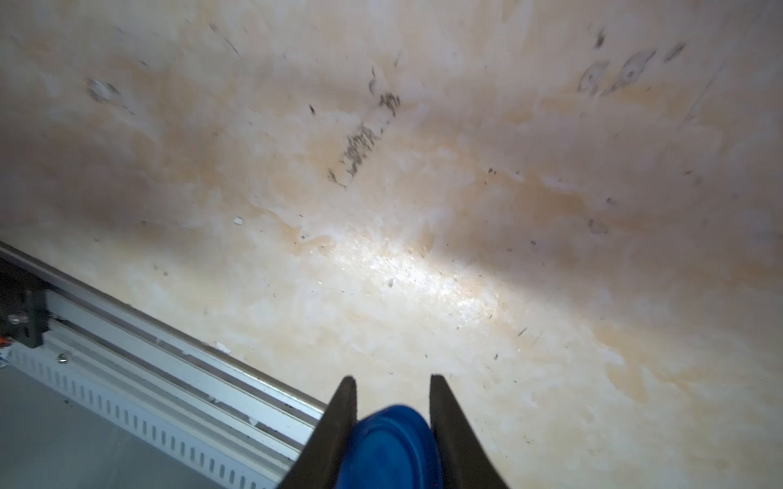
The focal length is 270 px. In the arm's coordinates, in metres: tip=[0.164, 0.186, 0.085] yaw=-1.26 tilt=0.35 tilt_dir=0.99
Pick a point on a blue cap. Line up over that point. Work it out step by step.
Blue cap: at (389, 448)
Spot straight below the gripper: (395, 396)
Offset right in the picture ~ 0.003 m
Offset up in the picture ~ 0.003 m
Picture right, in the arm's axes = (cos(yaw), sin(yaw)) = (cos(-1.26), sin(-1.26)) = (0.306, -0.952)
Picture up, in the arm's axes = (-sin(yaw), cos(yaw)) = (0.952, 0.306)
Move = offset right * picture right + offset up * picture up = 0.003 * (0.306, -0.952) + 0.003 * (0.952, 0.306) = (0.004, -0.002) m
Target = tip + move = (0.164, 0.186) + (0.004, -0.002) = (0.168, 0.184) m
Length of the move = sqrt(0.004**2 + (-0.002)**2) = 0.004 m
Lined up already (within 0.02 m)? 0.004 < 0.02, so yes
